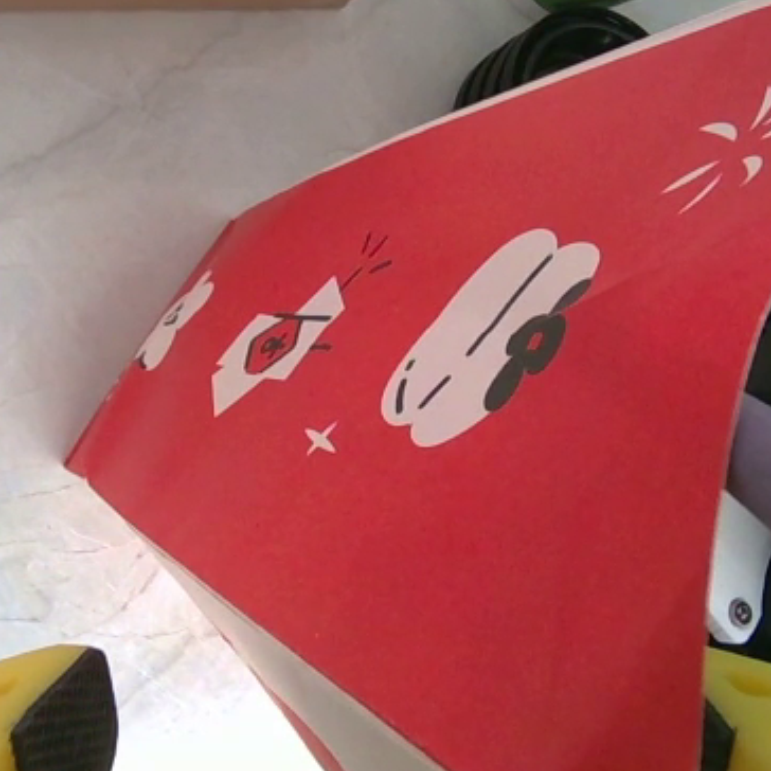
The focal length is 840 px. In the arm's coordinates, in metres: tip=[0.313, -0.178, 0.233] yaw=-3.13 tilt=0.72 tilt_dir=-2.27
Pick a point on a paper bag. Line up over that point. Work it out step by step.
Paper bag: at (439, 450)
Going straight down, the gripper lands at: (47, 515)
Offset right in the image ≈ -0.002 m
Offset up in the image ≈ 0.027 m
Image right, in the arm's axes = (cos(yaw), sin(yaw)) = (cos(-3.13), sin(-3.13)) = (-1.000, -0.012)
Image up, in the arm's axes = (-sin(yaw), cos(yaw)) = (0.012, -1.000)
Move = offset right * image right + offset up * image up = -0.002 * (-1.000, -0.012) + 0.027 * (0.012, -1.000) = (0.002, -0.027) m
Goal = tip + move = (0.313, -0.178) + (0.002, -0.027) = (0.315, -0.205) m
Distance to move = sqrt(0.002^2 + (-0.027)^2) = 0.027 m
Lined up to begin with (within 0.02 m)? 0.027 >= 0.02, so no
